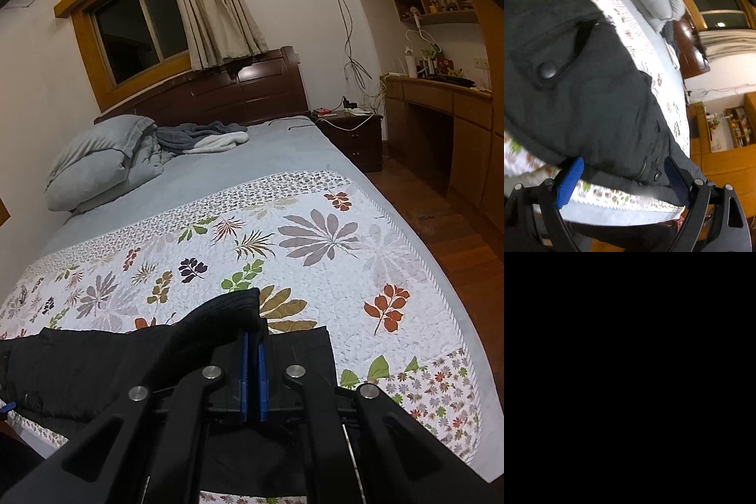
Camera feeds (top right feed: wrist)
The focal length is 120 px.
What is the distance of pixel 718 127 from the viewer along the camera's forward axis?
2362 millimetres

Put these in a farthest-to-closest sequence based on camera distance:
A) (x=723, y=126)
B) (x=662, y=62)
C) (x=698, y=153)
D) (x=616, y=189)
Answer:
(x=723, y=126) → (x=698, y=153) → (x=662, y=62) → (x=616, y=189)

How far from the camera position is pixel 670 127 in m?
0.48

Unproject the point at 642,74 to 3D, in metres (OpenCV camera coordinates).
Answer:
(0.027, -0.101, 0.218)

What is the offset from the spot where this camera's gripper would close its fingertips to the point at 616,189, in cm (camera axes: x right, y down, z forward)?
(-1.1, 5.9, 2.9)

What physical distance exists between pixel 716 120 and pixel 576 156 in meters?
3.19

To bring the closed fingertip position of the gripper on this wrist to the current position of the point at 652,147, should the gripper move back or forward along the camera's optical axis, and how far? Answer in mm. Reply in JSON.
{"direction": "forward", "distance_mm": 82}

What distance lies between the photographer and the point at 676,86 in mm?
942

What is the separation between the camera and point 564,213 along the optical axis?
0.09 meters

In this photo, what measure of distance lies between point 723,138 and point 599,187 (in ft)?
9.79

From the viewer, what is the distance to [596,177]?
0.13 m

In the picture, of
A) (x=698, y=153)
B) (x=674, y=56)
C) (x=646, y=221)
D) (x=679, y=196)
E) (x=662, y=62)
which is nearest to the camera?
(x=679, y=196)

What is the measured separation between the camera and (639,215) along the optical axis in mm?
201

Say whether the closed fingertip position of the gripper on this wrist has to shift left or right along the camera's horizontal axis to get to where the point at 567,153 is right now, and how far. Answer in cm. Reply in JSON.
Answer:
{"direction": "left", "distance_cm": 5.1}

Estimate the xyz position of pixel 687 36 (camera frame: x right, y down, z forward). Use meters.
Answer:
(0.924, -1.386, 1.287)

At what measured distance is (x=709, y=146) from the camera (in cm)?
171.7

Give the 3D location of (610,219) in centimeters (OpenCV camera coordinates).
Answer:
(-2.7, 14.6, 14.1)

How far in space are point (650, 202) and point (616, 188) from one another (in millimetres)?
142

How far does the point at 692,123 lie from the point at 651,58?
2037 millimetres

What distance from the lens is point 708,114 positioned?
2.37 metres

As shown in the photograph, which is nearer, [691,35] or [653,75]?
[653,75]

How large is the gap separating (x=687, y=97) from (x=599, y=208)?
2343mm

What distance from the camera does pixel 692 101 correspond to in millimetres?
2370

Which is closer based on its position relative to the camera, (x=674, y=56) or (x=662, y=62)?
(x=662, y=62)

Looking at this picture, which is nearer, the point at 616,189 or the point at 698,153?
the point at 616,189

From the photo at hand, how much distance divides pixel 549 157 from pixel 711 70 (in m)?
2.50

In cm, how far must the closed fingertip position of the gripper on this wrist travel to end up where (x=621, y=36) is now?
39.3
